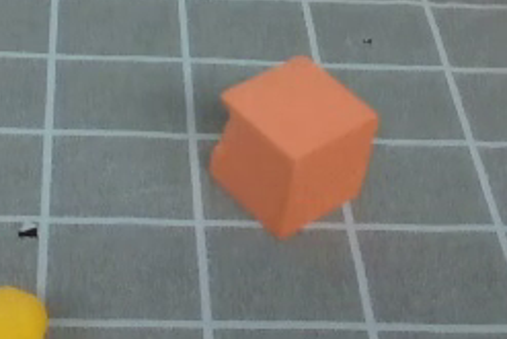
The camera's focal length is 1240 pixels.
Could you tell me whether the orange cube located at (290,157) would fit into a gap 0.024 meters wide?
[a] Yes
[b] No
[b]
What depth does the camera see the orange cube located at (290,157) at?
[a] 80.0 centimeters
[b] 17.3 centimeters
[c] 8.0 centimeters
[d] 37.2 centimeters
[d]
